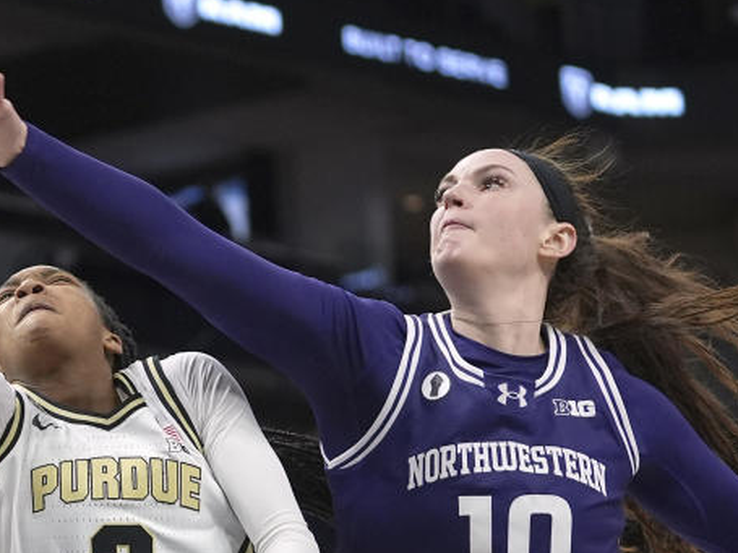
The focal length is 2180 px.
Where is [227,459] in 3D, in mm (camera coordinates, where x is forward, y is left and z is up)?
(4476, 289, -376)

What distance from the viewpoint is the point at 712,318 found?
4811 millimetres

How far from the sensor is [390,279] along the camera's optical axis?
2648cm

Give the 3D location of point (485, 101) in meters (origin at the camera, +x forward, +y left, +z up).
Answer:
(25.96, -1.38, 2.08)

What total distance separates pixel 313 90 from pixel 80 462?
72.7ft

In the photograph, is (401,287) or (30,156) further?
(401,287)

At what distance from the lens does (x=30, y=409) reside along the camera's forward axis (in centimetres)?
453

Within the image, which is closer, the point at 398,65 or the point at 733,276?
the point at 398,65

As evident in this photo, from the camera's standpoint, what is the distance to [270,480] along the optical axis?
4440 millimetres

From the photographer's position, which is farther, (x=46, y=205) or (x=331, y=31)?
(x=331, y=31)

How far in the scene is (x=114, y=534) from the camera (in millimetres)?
4347

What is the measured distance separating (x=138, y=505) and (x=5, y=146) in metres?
0.85

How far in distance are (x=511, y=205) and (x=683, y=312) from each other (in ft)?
1.72

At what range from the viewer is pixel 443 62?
25594 millimetres

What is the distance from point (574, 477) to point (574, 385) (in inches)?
9.4

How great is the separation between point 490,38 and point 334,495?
2213 cm

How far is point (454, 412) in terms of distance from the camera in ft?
14.0

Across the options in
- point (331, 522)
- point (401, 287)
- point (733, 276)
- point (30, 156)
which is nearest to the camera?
point (30, 156)

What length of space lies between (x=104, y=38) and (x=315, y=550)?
2020 cm

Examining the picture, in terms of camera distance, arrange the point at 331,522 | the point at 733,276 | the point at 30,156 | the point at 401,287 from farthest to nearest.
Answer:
the point at 733,276 → the point at 401,287 → the point at 331,522 → the point at 30,156

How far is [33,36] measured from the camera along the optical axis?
79.0ft

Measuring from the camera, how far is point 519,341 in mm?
4472

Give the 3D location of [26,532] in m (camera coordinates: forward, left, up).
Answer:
(4.35, 0.68, -0.51)
